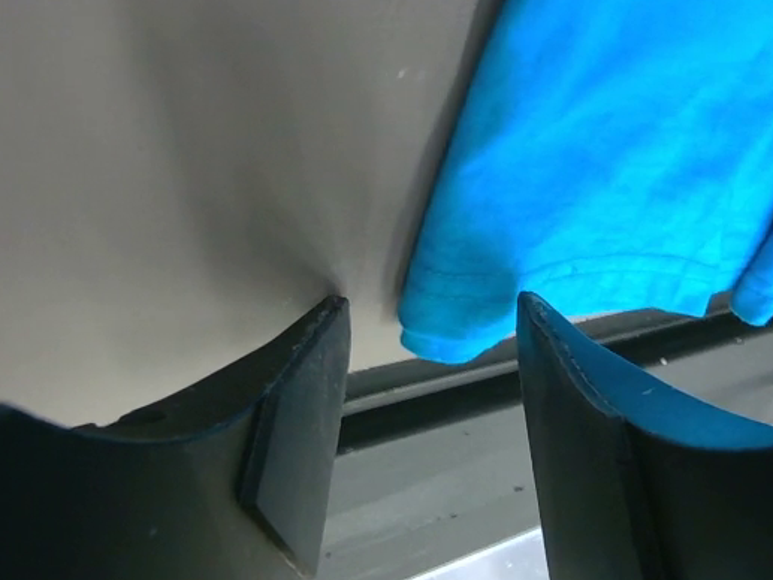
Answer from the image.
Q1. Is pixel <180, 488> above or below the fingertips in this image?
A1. Below.

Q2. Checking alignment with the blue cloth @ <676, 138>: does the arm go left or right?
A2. Right.

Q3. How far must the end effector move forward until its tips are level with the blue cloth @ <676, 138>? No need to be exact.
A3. 0.04 m.

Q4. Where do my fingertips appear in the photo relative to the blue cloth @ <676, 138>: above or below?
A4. Below.

